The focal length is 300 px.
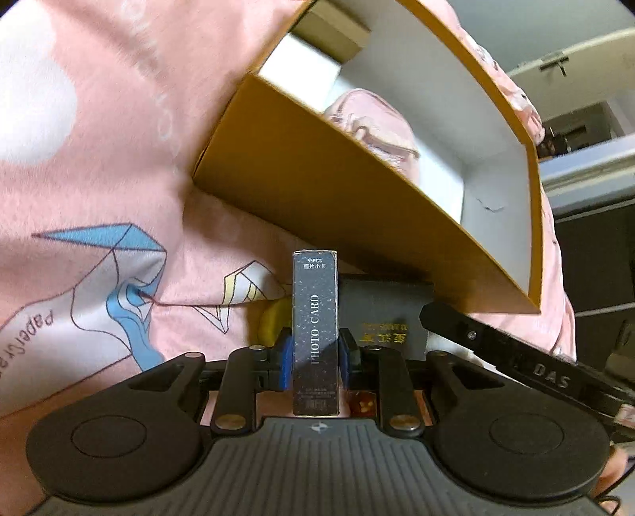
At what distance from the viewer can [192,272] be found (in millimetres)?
157

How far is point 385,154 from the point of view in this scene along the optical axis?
195mm

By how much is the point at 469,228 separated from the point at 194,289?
323 millimetres

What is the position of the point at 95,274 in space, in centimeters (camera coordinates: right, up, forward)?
(-7.8, -0.4, 8.1)

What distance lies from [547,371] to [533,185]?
23.1cm

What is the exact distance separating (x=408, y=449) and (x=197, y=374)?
0.207 ft

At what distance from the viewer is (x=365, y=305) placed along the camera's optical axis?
186 mm

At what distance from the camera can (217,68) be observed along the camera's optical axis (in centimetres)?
14.8

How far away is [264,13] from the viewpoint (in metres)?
0.175

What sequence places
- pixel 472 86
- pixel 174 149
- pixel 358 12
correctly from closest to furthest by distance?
pixel 174 149
pixel 358 12
pixel 472 86

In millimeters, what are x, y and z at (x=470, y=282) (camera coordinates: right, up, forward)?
(112, -14, 199)

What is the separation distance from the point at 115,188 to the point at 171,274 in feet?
0.204

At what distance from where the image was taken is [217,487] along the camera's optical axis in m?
0.040

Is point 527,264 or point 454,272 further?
point 527,264

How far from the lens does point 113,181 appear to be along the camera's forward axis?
88 millimetres

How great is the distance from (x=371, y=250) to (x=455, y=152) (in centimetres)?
25.9

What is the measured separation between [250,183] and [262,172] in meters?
0.015

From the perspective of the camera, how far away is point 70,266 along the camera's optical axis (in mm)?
69

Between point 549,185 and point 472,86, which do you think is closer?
point 472,86

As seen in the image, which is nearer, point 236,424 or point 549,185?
point 236,424

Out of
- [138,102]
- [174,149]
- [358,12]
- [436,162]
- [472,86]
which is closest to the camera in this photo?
[138,102]

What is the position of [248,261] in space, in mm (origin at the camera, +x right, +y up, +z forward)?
(-44, 1, 181)

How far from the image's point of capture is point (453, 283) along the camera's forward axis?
8.35 inches
